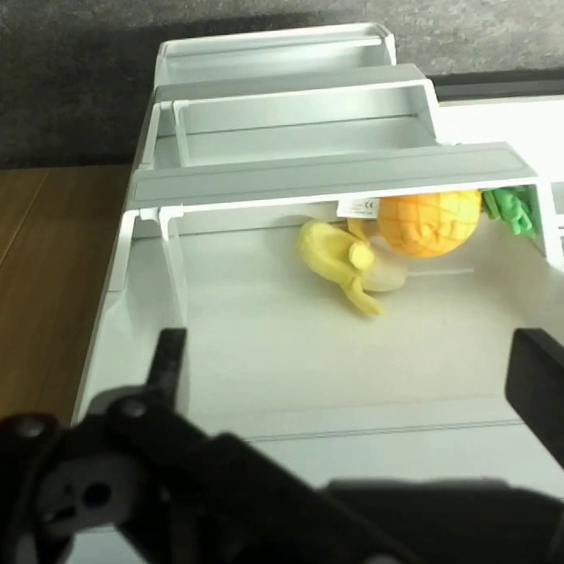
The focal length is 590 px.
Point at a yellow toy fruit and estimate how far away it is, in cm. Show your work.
Position in the image: (427, 221)
Endpoints: (379, 229), (477, 221)
Span in pixels = √((477 − 379)² + (229 − 221)²) = 98 px
True span ≈ 9.1 cm
Distance = focal length × true span ÷ span in pixels = 590 × 9.1 ÷ 98 = 54.8 cm
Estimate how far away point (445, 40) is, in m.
1.351
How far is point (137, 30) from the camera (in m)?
1.389
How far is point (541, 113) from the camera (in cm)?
127.9
